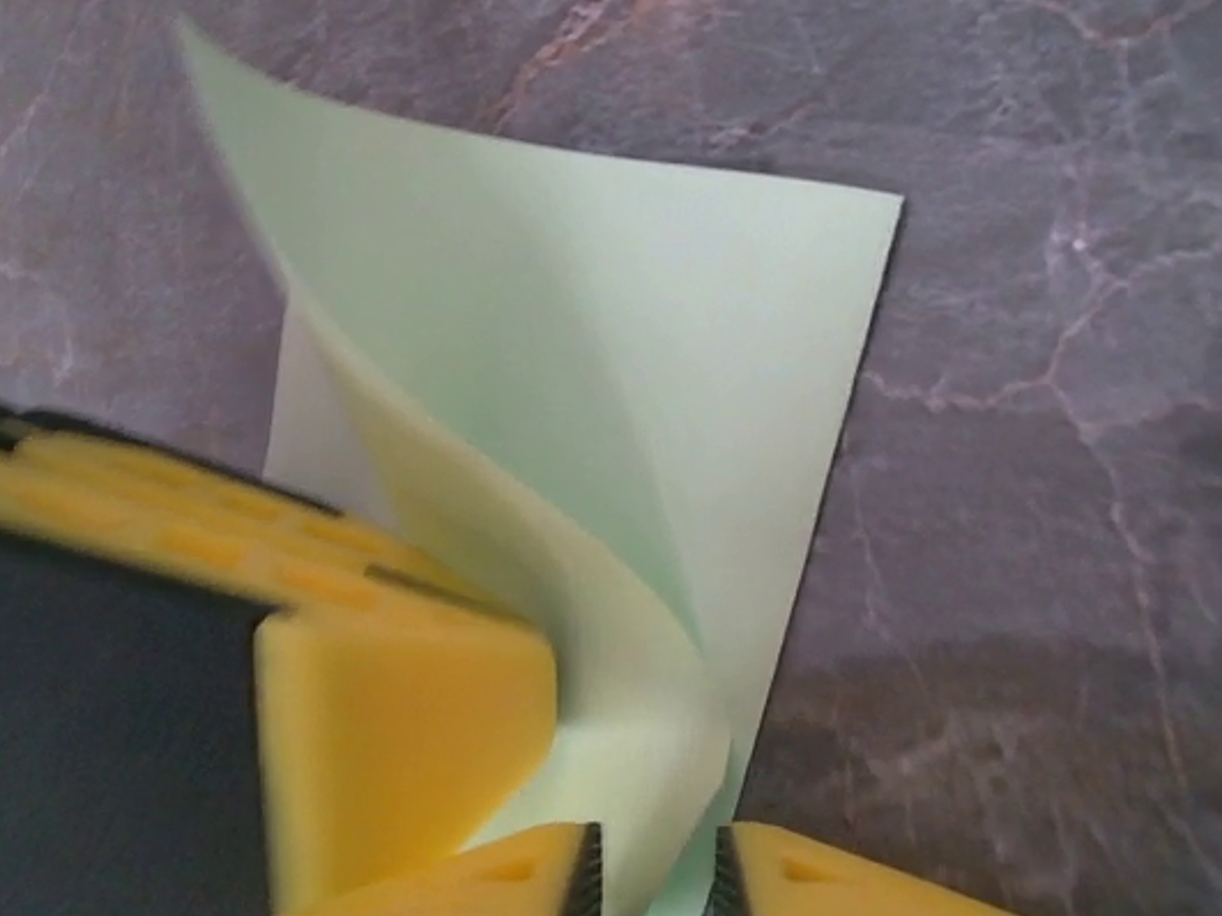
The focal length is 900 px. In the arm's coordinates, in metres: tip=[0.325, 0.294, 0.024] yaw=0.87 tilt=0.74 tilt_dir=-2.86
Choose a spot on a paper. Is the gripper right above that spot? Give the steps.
Paper: at (585, 360)
Where the gripper would land: (700, 840)
Offset right in the image ≈ -0.016 m
Offset up in the image ≈ 0.053 m
Image right, in the arm's axes = (cos(yaw), sin(yaw)) = (cos(0.87), sin(0.87)) = (0.645, 0.764)
Image up, in the arm's axes = (-sin(yaw), cos(yaw)) = (-0.764, 0.645)
Move = offset right × image right + offset up × image up = -0.016 × (0.645, 0.764) + 0.053 × (-0.764, 0.645) = (-0.051, 0.022) m
Goal = tip + move = (0.325, 0.294) + (-0.051, 0.022) = (0.274, 0.316) m
Distance to move = √((-0.051)² + 0.022²) = 0.056 m
Lined up (within 0.02 m)? 0.056 ≥ 0.02, so no
